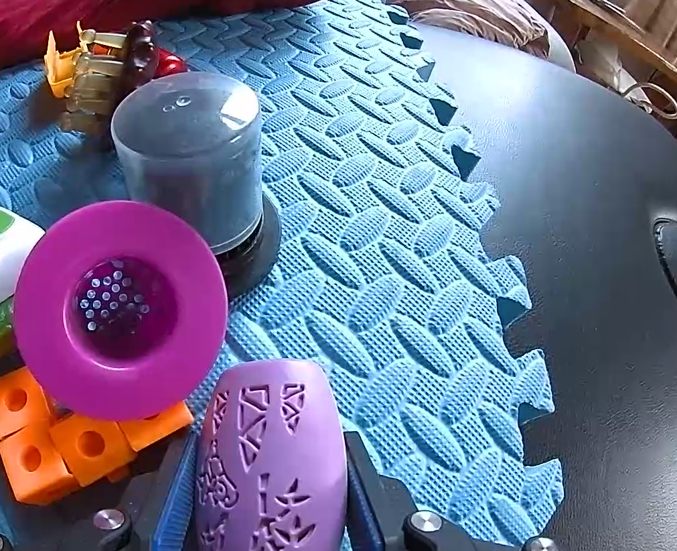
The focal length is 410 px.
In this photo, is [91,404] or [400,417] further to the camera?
[400,417]

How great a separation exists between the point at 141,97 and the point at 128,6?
209 mm

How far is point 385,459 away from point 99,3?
1.098 feet

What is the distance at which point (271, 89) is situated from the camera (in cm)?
21.3

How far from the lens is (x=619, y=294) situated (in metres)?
0.193

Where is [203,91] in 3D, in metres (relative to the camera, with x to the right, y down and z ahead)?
(-0.035, -0.053, 0.103)

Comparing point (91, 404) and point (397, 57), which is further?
point (397, 57)

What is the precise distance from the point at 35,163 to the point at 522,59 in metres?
0.432

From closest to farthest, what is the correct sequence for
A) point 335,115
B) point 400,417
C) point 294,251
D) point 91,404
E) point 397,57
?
point 91,404, point 400,417, point 294,251, point 335,115, point 397,57

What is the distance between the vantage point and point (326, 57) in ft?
0.793

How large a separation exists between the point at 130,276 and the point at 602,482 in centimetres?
19.4

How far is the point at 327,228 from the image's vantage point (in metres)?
0.167

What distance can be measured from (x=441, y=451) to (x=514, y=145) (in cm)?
19.9

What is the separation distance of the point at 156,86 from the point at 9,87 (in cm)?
21.1

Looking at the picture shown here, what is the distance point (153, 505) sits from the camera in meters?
0.070

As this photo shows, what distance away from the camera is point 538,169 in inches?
9.19

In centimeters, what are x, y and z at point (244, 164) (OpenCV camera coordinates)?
(-2.4, -3.1, 10.7)

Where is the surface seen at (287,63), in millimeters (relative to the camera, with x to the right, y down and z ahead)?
(-26, -133, 232)

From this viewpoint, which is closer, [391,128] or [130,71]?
[130,71]

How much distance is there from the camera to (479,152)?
0.221 metres

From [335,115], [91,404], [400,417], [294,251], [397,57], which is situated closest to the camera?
[91,404]

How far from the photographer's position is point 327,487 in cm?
8.7

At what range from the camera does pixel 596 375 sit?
161mm
